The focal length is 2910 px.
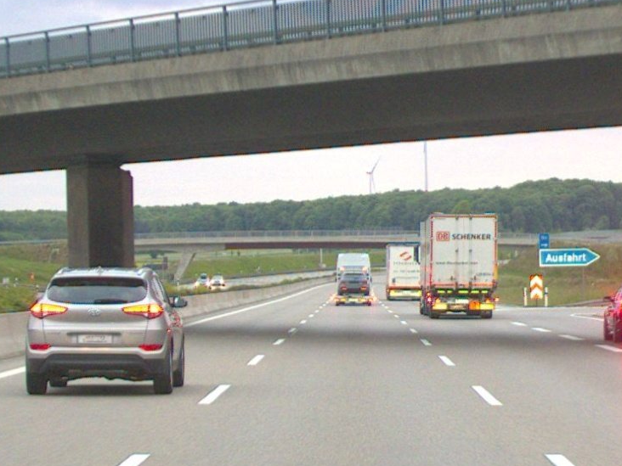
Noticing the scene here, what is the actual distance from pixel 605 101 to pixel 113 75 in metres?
15.4

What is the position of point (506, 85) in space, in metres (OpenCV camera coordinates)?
(4.74, -3.58, 70.88)

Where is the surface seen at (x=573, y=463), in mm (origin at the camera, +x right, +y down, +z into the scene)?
(2075, 1811, 22920)

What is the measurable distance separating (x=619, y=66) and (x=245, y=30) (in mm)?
10989

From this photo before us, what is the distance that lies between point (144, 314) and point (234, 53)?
129ft

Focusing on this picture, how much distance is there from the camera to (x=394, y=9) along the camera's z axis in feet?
226

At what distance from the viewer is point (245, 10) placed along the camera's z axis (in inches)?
2911

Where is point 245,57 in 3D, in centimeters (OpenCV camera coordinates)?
(-165, -438, 7336)

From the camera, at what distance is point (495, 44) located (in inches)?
2577

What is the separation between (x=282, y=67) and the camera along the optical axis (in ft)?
236

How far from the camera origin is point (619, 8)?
204 ft

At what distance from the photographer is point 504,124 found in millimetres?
77821

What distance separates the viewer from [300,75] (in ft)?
235

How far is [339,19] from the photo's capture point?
70.7 meters

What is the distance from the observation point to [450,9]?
67524 millimetres

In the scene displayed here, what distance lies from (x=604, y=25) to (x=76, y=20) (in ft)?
72.0
